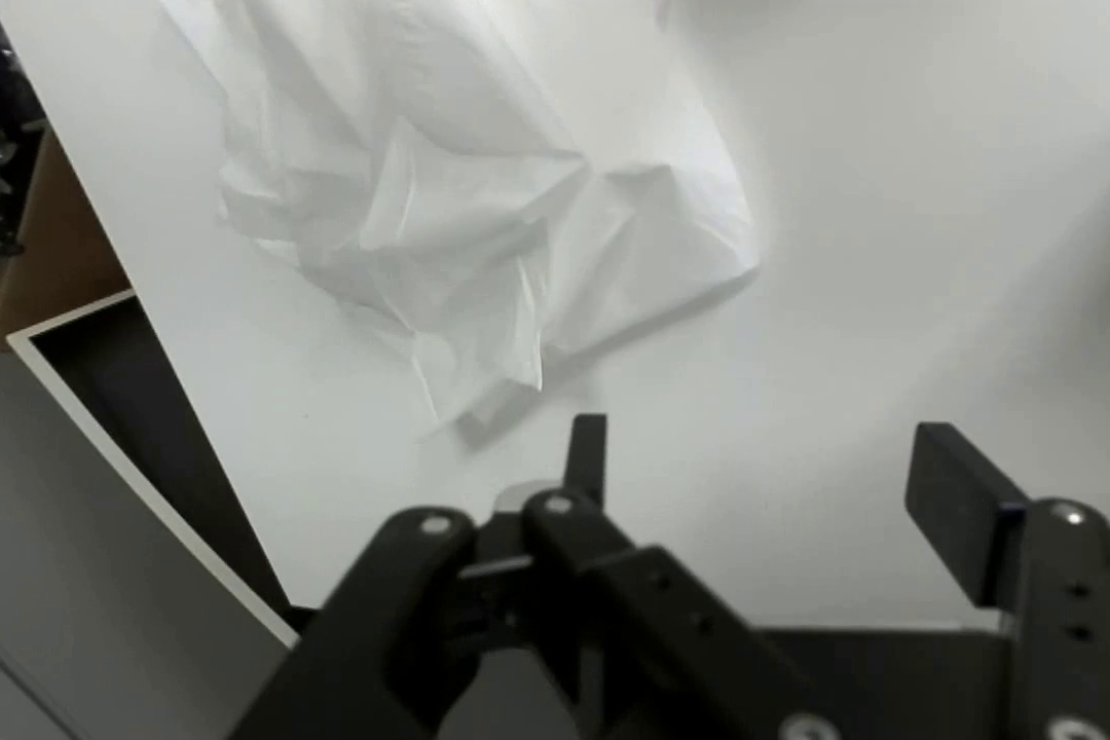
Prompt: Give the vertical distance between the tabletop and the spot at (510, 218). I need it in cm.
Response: ~4.0 cm

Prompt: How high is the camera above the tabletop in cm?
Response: ~28.7 cm

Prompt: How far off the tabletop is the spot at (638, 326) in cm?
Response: ~0.0 cm

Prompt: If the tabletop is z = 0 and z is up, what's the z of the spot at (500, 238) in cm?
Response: ~4.2 cm

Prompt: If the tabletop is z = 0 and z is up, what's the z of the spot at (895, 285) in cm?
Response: ~0.0 cm

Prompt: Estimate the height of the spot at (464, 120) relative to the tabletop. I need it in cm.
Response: ~1.9 cm

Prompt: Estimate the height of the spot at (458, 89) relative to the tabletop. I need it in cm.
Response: ~1.9 cm

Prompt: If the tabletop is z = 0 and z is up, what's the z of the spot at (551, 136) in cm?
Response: ~2.0 cm

